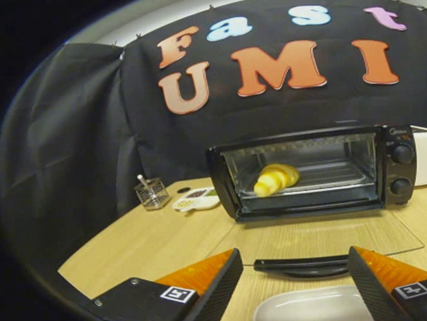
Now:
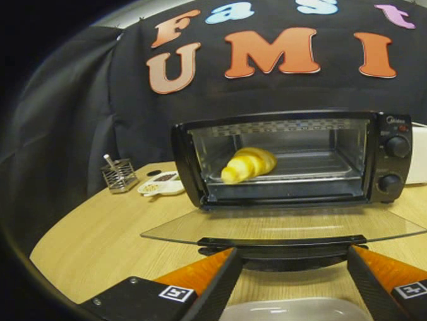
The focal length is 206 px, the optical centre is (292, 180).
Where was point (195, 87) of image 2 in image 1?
[211, 105]
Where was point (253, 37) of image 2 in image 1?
[258, 53]
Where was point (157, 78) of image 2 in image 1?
[173, 99]
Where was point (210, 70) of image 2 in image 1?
[222, 89]
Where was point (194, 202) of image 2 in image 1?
[231, 214]
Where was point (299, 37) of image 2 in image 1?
[301, 51]
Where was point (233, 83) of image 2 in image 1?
[247, 100]
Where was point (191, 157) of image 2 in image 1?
[225, 175]
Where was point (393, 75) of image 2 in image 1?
[395, 80]
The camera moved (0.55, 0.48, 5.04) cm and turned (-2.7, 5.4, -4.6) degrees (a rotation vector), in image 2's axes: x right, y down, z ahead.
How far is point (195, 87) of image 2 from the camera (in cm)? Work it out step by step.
In image 1: (211, 105)
Lens distortion: too large to triangulate
Depth ≈ 70.8 cm
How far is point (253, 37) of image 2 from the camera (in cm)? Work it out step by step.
In image 1: (258, 53)
Lens distortion: too large to triangulate
Depth ≈ 60.5 cm
